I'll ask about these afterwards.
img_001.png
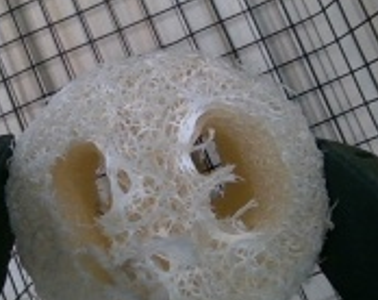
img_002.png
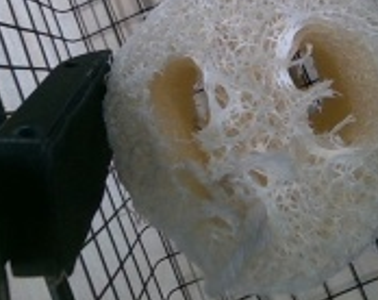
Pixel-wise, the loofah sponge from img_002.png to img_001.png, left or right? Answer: left
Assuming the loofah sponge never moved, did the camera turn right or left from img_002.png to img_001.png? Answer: right
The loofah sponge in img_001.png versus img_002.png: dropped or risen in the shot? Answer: dropped
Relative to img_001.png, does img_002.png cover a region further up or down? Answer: down
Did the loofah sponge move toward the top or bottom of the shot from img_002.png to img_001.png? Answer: bottom
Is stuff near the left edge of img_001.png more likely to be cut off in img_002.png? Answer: no
